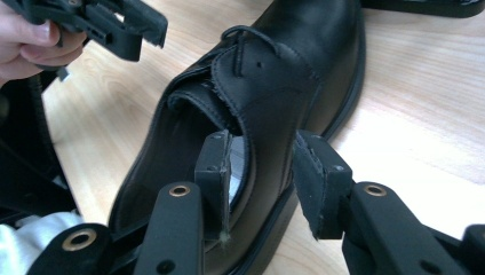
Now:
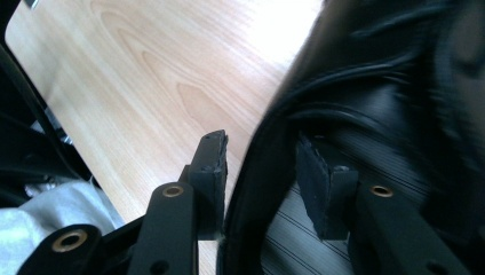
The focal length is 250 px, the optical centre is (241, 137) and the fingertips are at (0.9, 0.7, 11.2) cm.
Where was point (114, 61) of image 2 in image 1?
[110, 113]
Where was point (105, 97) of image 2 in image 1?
[98, 138]
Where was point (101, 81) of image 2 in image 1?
[97, 127]
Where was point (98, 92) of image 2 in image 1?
[94, 134]
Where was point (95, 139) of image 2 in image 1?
[83, 169]
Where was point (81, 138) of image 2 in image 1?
[73, 169]
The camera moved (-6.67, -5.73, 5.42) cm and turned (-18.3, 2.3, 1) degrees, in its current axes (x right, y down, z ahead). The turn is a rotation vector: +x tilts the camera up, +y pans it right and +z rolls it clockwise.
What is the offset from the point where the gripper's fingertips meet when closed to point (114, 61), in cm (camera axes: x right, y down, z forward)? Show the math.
Match in image 1: (110, 113)
Lens distortion: small
Corrected for the turn = (110, 113) rotated by (18.3, -2.3, -1) degrees = (83, 28)
Shift in y = 28 - 61 = -33 px
Pixels from centre = 28 - 137 = -109 px
Depth = (focal length · move down - pixels from centre · move ahead) / shift = (250 · (-5.73) - (-109) · 5.42) / (-33) = (-1432.5 - (-590.78)) / (-33) = -841.72 / (-33) = 25.5 cm
Right of the camera = (x - centre x) · depth / focal length = (114 - 241) · 25.5 / 250 = -13.0 cm
Down from the camera = (y - centre y) · depth / focal length = (61 - 137) · 25.5 / 250 = -7.8 cm
From the fingertips = (right, down, depth) - fingertips = (-13.0, -7.8, 25.5) - (0.9, 0.7, 11.2) = (-13.9, -8.5, 14.3) cm
Would closing now pinch that exact spot? no
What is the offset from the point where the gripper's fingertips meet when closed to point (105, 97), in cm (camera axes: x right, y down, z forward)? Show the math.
Match in image 1: (98, 138)
Lens distortion: small
Corrected for the turn = (98, 138) rotated by (18.3, -2.3, -1) degrees = (76, 57)
Shift in y = 57 - 97 = -40 px
Pixels from centre = 57 - 137 = -80 px
Depth = (focal length · move down - pixels from centre · move ahead) / shift = (250 · (-5.73) - (-80) · 5.42) / (-40) = (-1432.5 - (-433.6)) / (-40) = -998.9 / (-40) = 25.0 cm
Right of the camera ≈ -13.8 cm
Down from the camera ≈ -4.0 cm
From the fingertips = (right, down, depth) - fingertips = (-13.8, -4.0, 25.0) - (0.9, 0.7, 11.2) = (-14.7, -4.7, 13.8) cm
Would closing now pinch that exact spot? no
